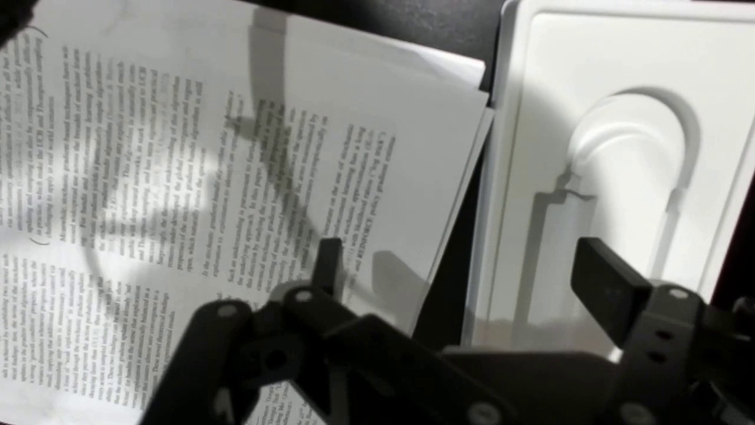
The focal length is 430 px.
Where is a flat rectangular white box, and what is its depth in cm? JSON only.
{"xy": [624, 53], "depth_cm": 15.4}
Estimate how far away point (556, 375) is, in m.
0.090
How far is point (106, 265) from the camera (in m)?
0.193
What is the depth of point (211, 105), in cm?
16.8
